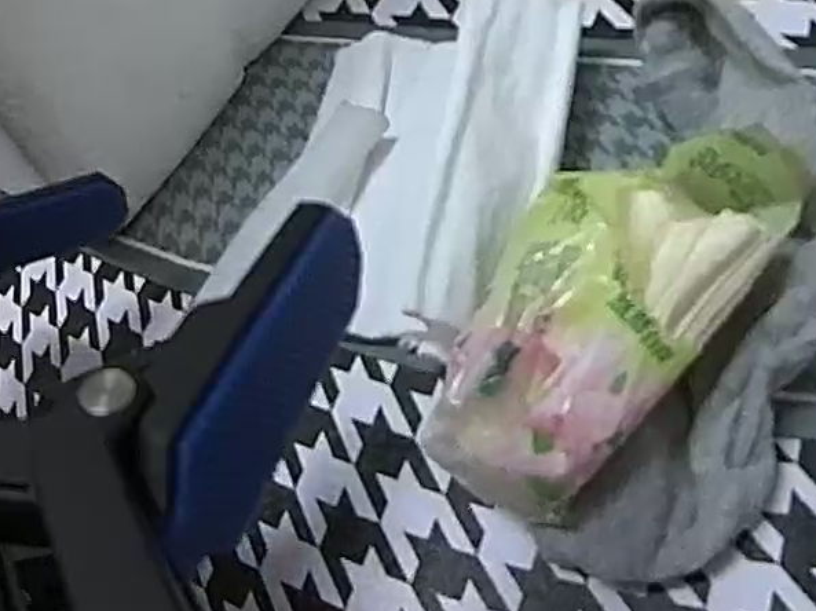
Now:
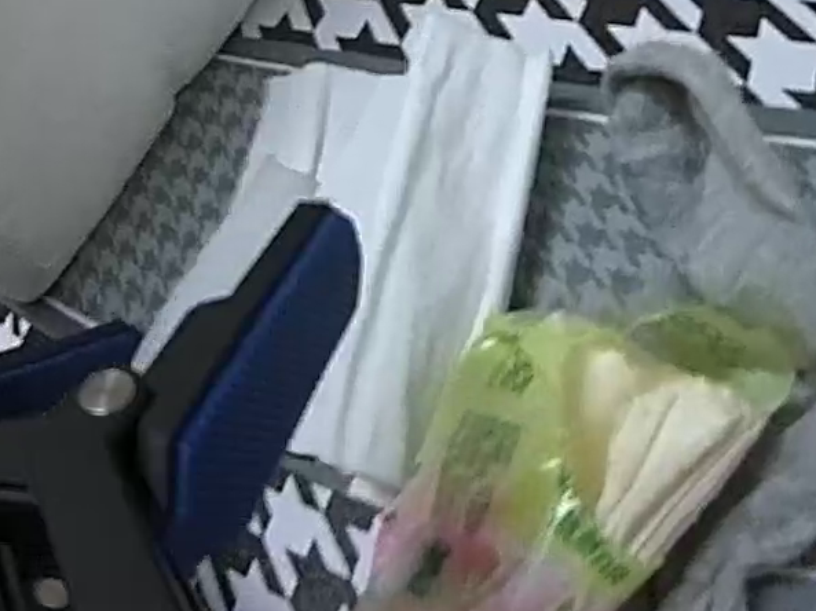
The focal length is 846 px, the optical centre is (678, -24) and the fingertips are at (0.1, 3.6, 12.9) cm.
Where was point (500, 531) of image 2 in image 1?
[561, 336]
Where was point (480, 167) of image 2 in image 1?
[526, 92]
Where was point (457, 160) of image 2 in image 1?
[507, 83]
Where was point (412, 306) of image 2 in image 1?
[477, 190]
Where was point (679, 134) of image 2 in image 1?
[698, 54]
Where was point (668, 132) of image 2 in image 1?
[689, 53]
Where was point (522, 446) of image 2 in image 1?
[580, 263]
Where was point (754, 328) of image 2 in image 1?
[767, 153]
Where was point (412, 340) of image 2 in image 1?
[479, 213]
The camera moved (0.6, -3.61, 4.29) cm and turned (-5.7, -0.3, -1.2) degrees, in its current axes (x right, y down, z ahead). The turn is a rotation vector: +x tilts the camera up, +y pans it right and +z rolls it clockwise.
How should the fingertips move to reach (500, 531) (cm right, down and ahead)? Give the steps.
Match in image 1: (561, 336)
Lens distortion: too large to triangulate
Depth ≈ 10.7 cm
Right of the camera ≈ -2.7 cm
Down from the camera ≈ 8.5 cm
From the fingertips = (right, down, depth) - fingertips = (-2.7, 8.5, 10.7) - (0.1, 3.6, 12.9) = (-2.8, 4.9, -2.2) cm
If I closed now, would that point be between the fingertips? no
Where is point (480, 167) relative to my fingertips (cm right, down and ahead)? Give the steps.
Match in image 1: (526, 92)
Lens distortion: small
Corrected for the turn = (526, 92) rotated by (5.7, 0.3, 1.2) degrees = (530, 4)
Parallax in y = 4 - 167 = -163 px
Pixels from centre = 4 - (-24) = 28 px
Depth = (focal length * move down - pixels from centre * move ahead) / parallax = (846 * (-3.61) - 28 * 4.29) / (-163) = (-3054.06 - 120.12) / (-163) = -3174.18 / (-163) = 19.5 cm
Right of the camera ≈ -4.7 cm
Down from the camera ≈ 4.5 cm
From the fingertips = (right, down, depth) - fingertips = (-4.7, 4.5, 19.5) - (0.1, 3.6, 12.9) = (-4.8, 0.9, 6.6) cm
If I closed now, would that point be between the fingertips? no
